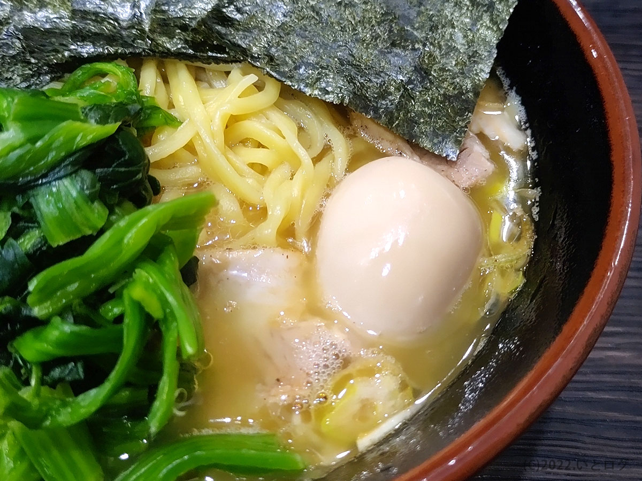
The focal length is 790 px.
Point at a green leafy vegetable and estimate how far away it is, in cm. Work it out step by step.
Pixel: (118, 247)
Edge pixels: (29, 305), (211, 193)
Apparent size = sqrt((211 - 29)**2 + (305 - 193)**2) = 214 px
Actual size ~ 5.1 cm
Depth = focal length * actual size / apparent size = 790 * 5.1 / 214 = 18.8 cm
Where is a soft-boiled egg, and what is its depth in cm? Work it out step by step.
Pixel: (397, 248)
Edge pixels: (375, 334), (417, 162)
Apparent size = sqrt((417 - 375)**2 + (334 - 162)**2) = 177 px
Actual size ~ 5.1 cm
Depth = focal length * actual size / apparent size = 790 * 5.1 / 177 = 22.8 cm
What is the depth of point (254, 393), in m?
0.22
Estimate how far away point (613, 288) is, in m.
0.19
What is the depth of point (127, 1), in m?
0.23
